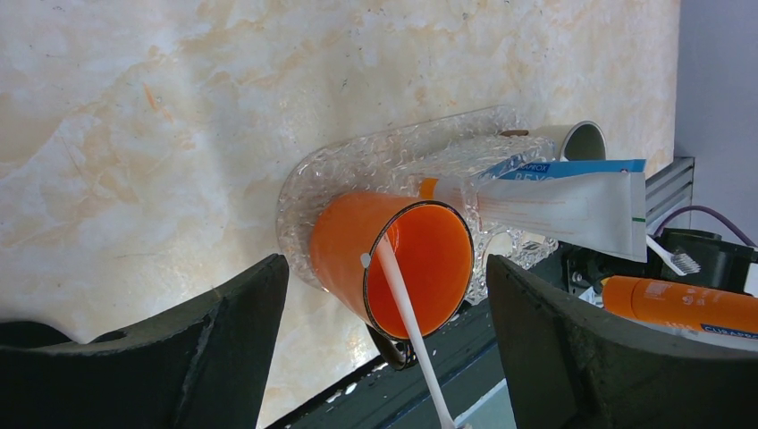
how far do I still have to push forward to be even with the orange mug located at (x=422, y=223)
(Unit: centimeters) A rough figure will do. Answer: 9
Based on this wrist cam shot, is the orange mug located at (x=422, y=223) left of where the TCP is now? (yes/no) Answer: no
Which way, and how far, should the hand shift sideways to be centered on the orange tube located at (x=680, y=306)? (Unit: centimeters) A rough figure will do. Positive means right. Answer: 16
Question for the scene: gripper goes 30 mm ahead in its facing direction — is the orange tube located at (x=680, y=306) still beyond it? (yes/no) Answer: no
